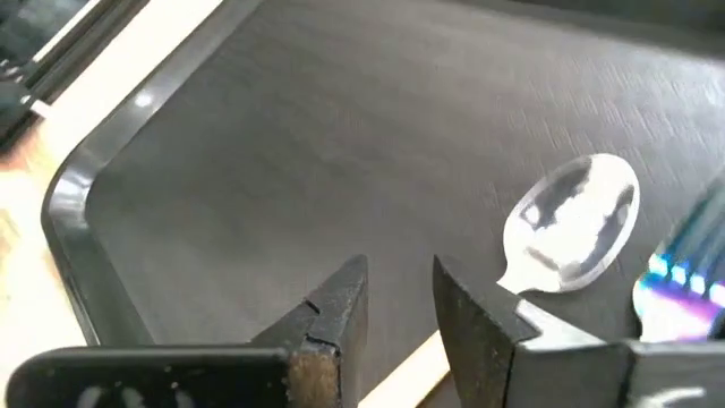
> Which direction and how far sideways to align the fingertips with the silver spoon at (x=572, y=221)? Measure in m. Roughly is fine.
Right 0.08 m
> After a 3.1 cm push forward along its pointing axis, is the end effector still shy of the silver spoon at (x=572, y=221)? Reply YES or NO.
YES
